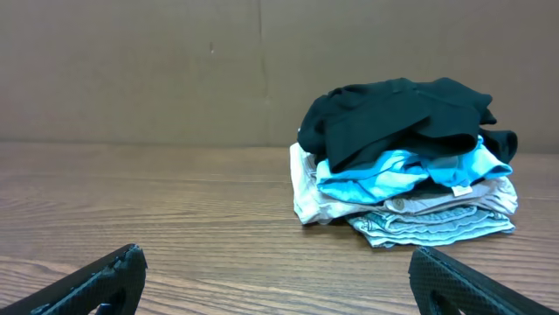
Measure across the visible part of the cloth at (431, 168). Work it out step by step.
Real size ≈ 20.5 cm
Edge pixels: (317, 186), (496, 159)
Size in pixels = sqrt((496 - 317)^2 + (186 - 159)^2) = 181 px
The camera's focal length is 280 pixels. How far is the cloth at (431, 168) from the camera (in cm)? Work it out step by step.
Depth = focal length * real size / size in pixels = 280 * 20.5 / 181 = 31.7 cm
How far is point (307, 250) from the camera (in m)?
0.354
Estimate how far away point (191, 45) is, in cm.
56.1
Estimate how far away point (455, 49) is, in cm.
50.6
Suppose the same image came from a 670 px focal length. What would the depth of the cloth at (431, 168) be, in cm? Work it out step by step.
Depth = focal length * real size / size in pixels = 670 * 20.5 / 181 = 75.9 cm
